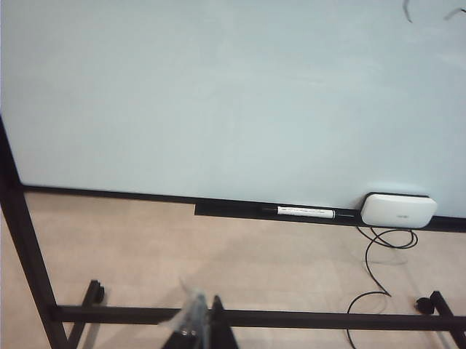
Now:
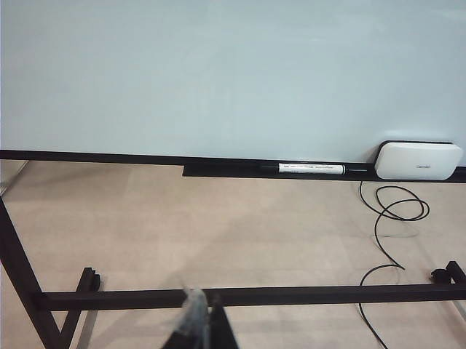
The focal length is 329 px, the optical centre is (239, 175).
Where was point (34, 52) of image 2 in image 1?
[79, 110]
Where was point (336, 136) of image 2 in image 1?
[328, 186]
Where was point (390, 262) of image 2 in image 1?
[378, 288]
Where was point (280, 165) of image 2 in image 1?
[279, 208]
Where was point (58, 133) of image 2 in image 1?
[91, 173]
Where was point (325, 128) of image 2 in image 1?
[318, 179]
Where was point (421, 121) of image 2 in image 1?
[401, 178]
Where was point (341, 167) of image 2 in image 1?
[331, 212]
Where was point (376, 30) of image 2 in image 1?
[364, 107]
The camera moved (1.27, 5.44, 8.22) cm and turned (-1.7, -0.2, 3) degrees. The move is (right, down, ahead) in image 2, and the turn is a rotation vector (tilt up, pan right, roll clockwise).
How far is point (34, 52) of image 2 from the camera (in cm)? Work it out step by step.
Match in image 1: (79, 110)
Lens distortion: small
Without the rotation = (79, 110) rotated by (1.7, 0.2, -3) degrees = (76, 108)
Parallax in y = 108 - 52 = 56 px
Pixels from centre = 108 - 175 = -67 px
Depth = (focal length * move down - pixels from centre * move ahead) / parallax = (329 * 5.44 - (-67) * 8.22) / 56 = (1789.76 - (-550.74)) / 56 = 2340.5 / 56 = 41.8 cm
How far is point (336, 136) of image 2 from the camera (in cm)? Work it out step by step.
Match in image 1: (328, 186)
Lens distortion: small
Without the rotation = (328, 186) rotated by (1.7, 0.2, -3) degrees = (329, 172)
Parallax in y = 172 - 136 = 36 px
Pixels from centre = 172 - 175 = -3 px
Depth = (focal length * move down - pixels from centre * move ahead) / parallax = (329 * 5.44 - (-3) * 8.22) / 36 = (1789.76 - (-24.66)) / 36 = 1814.42 / 36 = 50.4 cm
